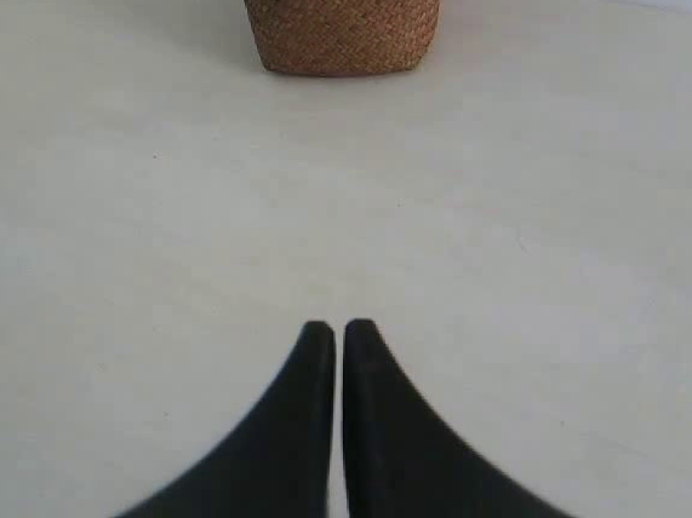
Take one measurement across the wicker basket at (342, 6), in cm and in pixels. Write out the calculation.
Real size ≈ 18.0 cm
Opposite edges: (247, 6), (438, 6)
Size in pixels = 438 - 247 = 191 px
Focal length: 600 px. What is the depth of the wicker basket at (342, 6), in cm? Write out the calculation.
Distance = focal length × real size / size in pixels = 600 × 18.0 / 191 = 56.5 cm
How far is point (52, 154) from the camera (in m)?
0.564
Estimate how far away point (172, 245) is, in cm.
47.7
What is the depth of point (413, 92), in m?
0.578
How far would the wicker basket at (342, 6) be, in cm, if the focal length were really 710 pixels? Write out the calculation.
Distance = focal length × real size / size in pixels = 710 × 18.0 / 191 = 66.9 cm
